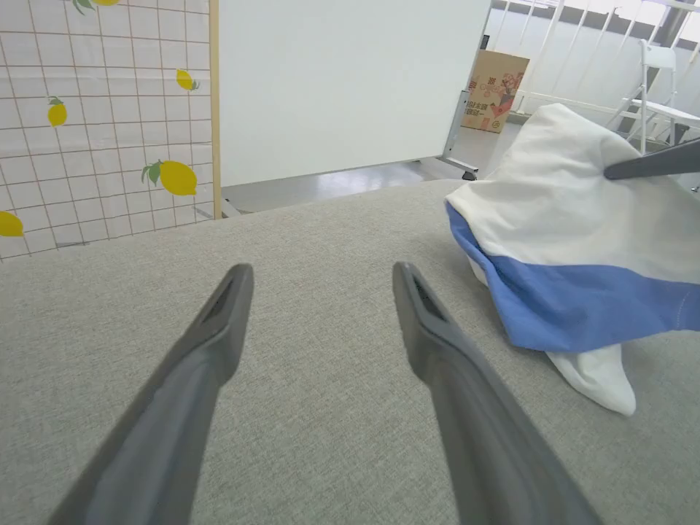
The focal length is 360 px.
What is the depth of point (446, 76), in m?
1.373
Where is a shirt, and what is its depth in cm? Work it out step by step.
Position in the image: (572, 211)
Edge pixels: (501, 159), (671, 331)
Size in pixels = sqrt((671 - 501)^2 + (331 - 159)^2) = 242 px
True size: about 17.6 cm
Distance from the camera = focal length * true size / size in pixels = 360 * 17.6 / 242 = 26.2 cm
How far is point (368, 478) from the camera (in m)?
0.166
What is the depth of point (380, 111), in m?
1.278
